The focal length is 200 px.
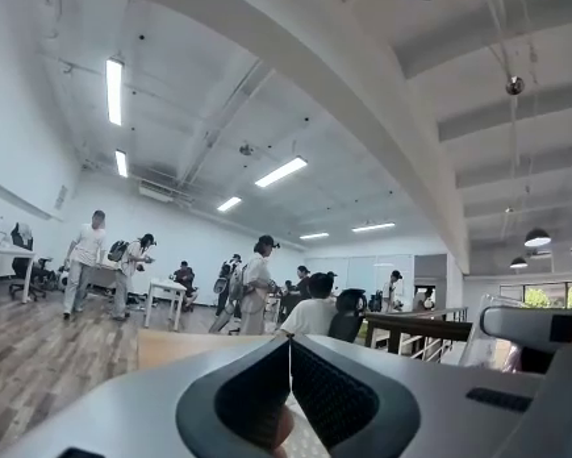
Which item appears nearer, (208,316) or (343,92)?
(343,92)

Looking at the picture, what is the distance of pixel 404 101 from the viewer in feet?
5.471

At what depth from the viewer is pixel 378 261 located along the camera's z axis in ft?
17.420

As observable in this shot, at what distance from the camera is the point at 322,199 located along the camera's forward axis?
18.008 feet

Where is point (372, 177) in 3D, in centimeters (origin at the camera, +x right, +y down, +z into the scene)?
(190.5, -116.0, 411.7)

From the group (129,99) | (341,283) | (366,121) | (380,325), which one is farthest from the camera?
(341,283)

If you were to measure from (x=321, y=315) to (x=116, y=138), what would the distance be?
16.660 ft

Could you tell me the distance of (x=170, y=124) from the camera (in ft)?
10.161

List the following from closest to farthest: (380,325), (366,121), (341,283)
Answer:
(380,325), (366,121), (341,283)

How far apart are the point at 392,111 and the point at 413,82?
143.1 centimetres

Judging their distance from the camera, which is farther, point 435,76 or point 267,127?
point 267,127

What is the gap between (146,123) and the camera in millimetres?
3011

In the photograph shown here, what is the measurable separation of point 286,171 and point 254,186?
96.17 inches

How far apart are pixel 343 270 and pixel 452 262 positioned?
3069mm

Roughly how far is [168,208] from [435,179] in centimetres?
618.6

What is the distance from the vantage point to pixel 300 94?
2538mm

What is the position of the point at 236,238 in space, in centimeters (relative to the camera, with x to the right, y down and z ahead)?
(-166.1, 32.1, 648.2)

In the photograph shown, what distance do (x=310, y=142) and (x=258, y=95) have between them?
1.293 m

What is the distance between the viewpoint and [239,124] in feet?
10.520

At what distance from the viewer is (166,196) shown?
16.226 feet

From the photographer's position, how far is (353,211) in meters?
5.911

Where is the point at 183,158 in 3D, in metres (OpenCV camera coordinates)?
(-2.305, -1.602, 4.096)

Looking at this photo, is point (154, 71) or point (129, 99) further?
point (129, 99)
